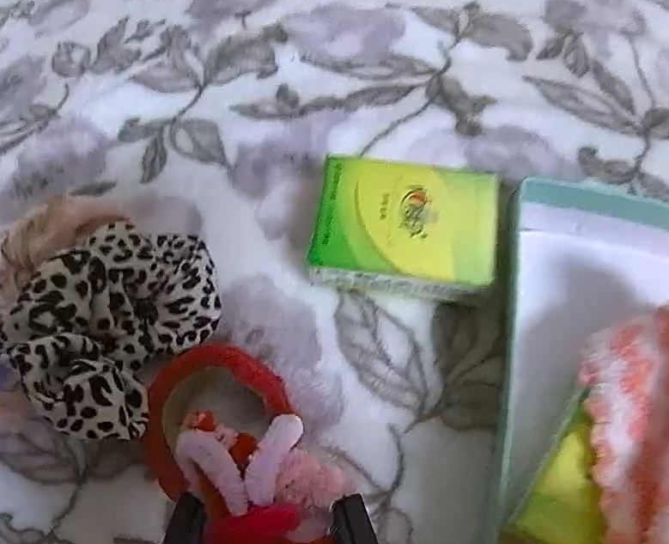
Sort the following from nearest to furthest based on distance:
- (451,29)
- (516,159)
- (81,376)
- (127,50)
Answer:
1. (81,376)
2. (516,159)
3. (451,29)
4. (127,50)

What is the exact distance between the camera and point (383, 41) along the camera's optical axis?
248 millimetres

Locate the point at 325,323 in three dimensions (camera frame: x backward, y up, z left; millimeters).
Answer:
(-189, -18, 3)

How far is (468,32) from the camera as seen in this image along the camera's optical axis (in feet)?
0.827

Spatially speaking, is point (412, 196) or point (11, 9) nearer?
point (412, 196)

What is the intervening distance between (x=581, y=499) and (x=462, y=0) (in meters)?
0.262

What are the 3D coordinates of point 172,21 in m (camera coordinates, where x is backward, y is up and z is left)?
(-0.286, 0.156, 0.091)

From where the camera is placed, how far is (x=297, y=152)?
22.4 cm

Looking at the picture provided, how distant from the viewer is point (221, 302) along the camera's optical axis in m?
0.195

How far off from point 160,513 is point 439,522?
9.6 centimetres

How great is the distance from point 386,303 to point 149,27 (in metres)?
0.229

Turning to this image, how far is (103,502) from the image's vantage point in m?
0.163

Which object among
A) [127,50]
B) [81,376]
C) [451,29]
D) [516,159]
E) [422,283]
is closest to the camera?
[81,376]

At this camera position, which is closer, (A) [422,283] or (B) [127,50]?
(A) [422,283]

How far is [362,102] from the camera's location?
0.771ft

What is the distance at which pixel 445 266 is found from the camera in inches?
6.70

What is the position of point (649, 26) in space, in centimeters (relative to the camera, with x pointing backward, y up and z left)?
(-26.0, 16.0, -19.7)

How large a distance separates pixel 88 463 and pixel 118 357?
1.75 inches

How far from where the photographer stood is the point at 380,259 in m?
0.173

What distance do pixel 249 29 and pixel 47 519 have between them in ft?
0.855

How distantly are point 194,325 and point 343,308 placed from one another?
0.053 meters

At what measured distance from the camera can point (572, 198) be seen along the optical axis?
176mm

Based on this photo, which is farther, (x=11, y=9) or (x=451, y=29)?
(x=11, y=9)
